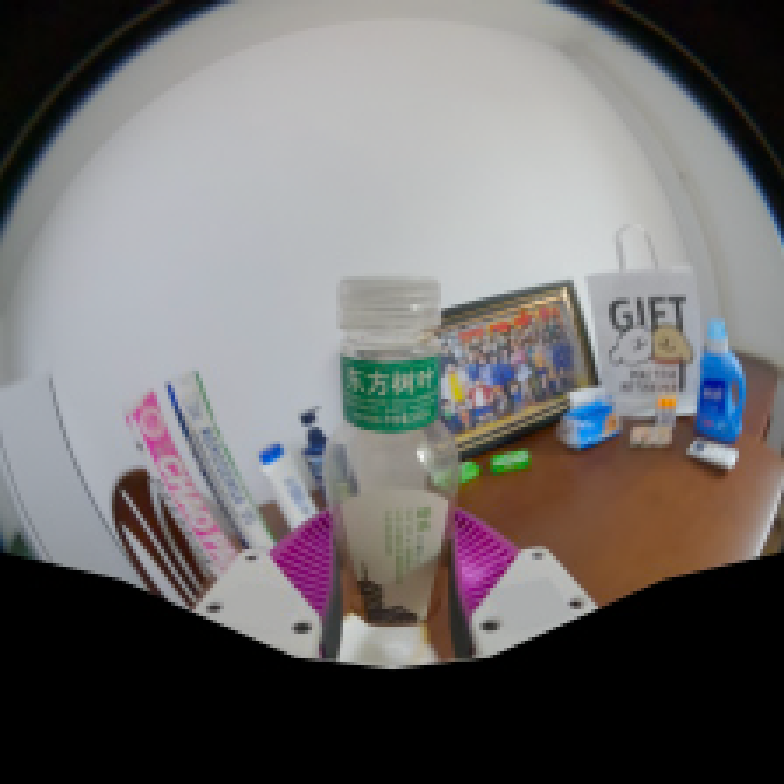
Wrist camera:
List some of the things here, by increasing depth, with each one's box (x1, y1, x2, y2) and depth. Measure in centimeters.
blue white tissue pack: [556, 388, 620, 452], 54.3 cm
dark blue pump bottle: [301, 410, 326, 490], 57.4 cm
green small packet: [490, 452, 532, 472], 58.3 cm
green small packet: [462, 462, 480, 483], 61.4 cm
framed group photo: [438, 280, 598, 458], 70.1 cm

